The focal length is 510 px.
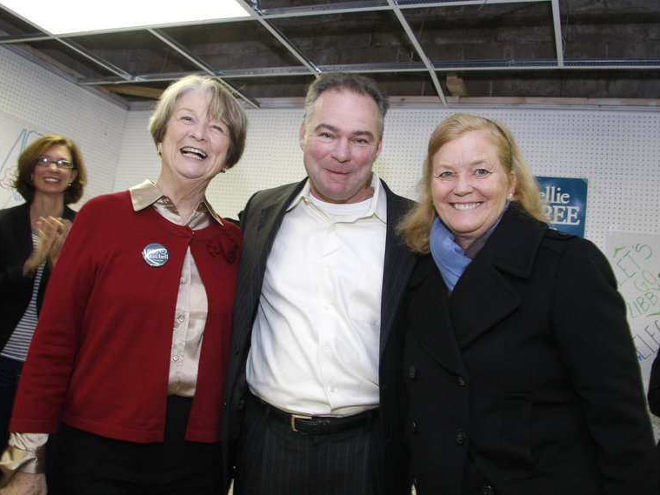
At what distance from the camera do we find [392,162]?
13.9 ft

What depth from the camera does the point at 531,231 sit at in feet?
4.49

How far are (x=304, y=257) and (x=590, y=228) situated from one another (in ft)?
9.16

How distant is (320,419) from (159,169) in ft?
12.8

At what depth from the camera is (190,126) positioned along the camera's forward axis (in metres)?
1.74

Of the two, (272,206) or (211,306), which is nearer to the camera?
(211,306)

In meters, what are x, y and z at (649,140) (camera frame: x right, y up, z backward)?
(2.33, 0.78, -3.70)

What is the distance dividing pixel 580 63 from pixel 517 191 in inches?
91.9

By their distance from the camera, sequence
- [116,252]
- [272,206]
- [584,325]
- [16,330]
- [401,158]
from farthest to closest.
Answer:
[401,158], [16,330], [272,206], [116,252], [584,325]

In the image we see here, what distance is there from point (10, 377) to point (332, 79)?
6.42 feet

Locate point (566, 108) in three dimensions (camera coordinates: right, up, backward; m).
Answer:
(1.81, 1.06, -3.88)

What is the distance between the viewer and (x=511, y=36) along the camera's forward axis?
4.03 metres

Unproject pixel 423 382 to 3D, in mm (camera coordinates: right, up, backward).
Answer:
(269, -386, -1451)

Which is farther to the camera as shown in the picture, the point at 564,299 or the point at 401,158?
the point at 401,158

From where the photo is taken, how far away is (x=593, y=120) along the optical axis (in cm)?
382

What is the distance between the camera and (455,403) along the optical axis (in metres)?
1.33

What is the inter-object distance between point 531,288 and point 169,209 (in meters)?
1.13

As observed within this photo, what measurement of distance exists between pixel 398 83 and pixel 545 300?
3.57m

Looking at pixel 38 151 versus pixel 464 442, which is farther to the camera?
pixel 38 151

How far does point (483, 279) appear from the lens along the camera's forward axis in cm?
137

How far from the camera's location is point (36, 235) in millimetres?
2531

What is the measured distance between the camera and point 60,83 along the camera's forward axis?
444cm

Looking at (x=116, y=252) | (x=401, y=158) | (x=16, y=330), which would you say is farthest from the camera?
(x=401, y=158)
